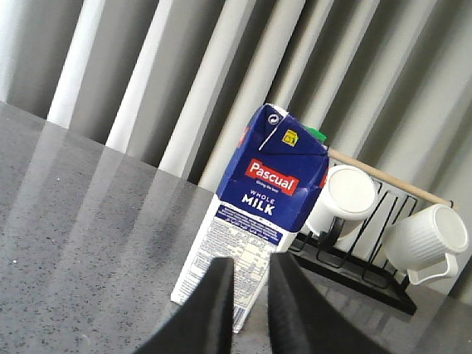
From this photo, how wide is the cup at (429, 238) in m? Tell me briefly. Something like 0.120 metres.
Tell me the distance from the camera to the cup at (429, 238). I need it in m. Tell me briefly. It's 0.592 metres away.
